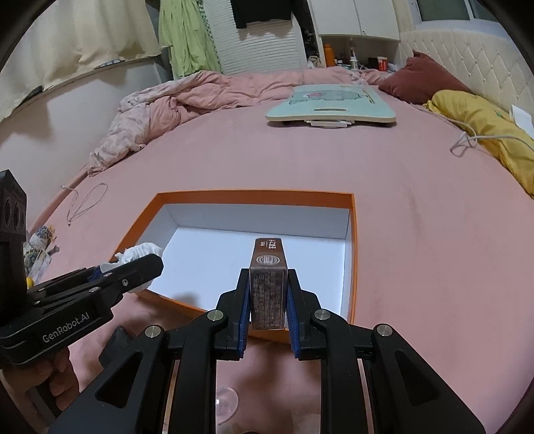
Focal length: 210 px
40 millimetres wide hole, the small brown card box pass or not
Yes
Checking: how far is the small brown card box at pixel [268, 284] from the mint-green lap board at pixel [330, 106]? A rough figure will do. Spell it out.
Five hundred eighty-six millimetres
Could you estimate how far the mint-green lap board is from the camera? A rough figure will do. Spell it out.
Five hundred thirteen millimetres
What's the distance from my viewpoint to the small brown card box? A rough figure will do. Spell it out.
One hundred four millimetres
